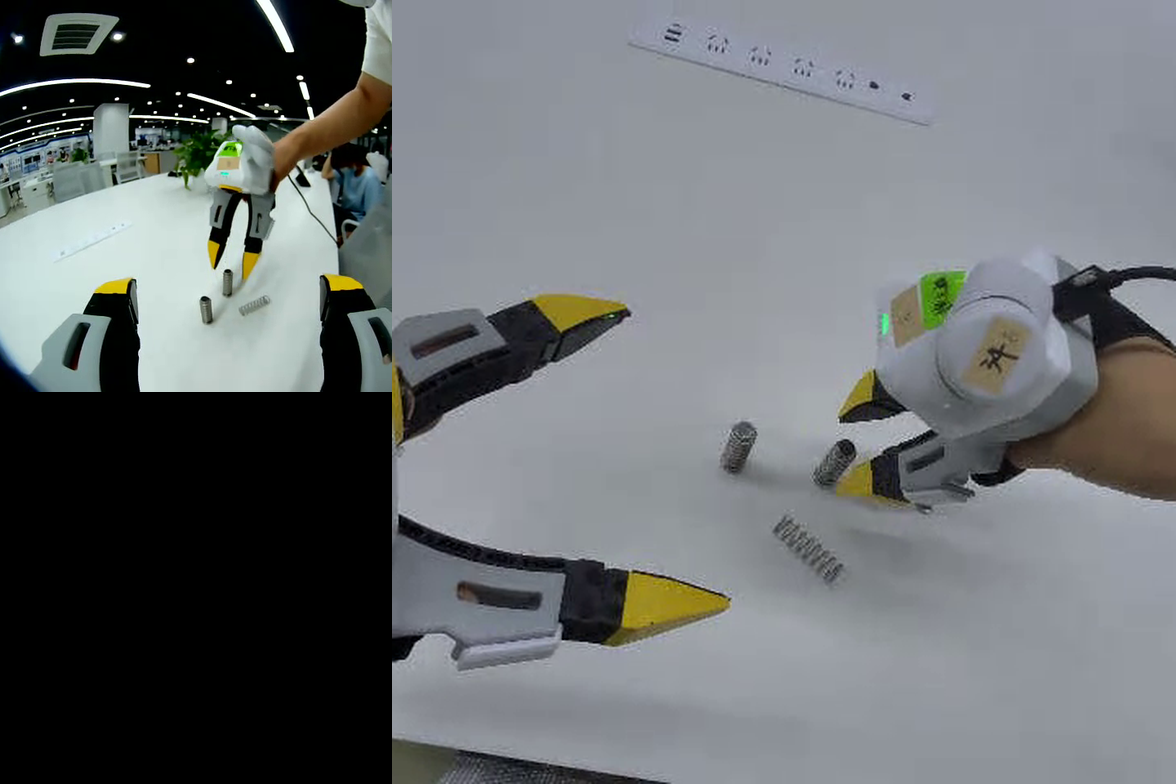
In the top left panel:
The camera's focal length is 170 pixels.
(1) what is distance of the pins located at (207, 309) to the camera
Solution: 0.196 m
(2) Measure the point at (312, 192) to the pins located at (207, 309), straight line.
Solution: 0.871 m
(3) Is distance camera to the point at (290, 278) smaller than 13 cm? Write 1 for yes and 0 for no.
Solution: 0
